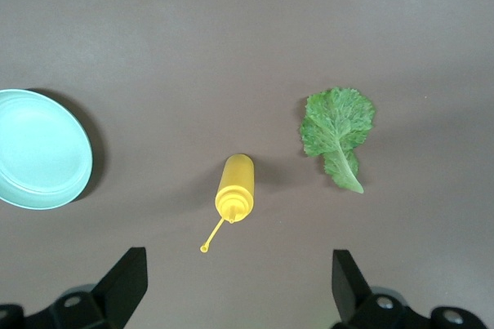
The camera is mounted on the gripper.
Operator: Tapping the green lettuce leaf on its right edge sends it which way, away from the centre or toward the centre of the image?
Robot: toward the centre
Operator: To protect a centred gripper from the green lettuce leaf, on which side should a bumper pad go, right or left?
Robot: right
